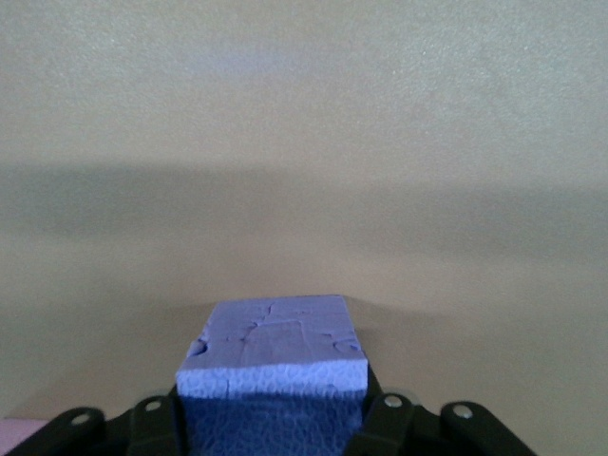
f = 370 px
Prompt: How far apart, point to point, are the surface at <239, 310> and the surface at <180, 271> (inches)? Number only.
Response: 1.4

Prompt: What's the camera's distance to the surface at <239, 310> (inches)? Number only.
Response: 6.0

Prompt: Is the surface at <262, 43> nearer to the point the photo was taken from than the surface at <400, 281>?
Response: Yes

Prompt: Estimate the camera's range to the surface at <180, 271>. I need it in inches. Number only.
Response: 6.5

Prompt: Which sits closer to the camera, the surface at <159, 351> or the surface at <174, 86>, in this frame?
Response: surface at <174, 86>

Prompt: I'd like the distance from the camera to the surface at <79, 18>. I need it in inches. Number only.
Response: 5.5

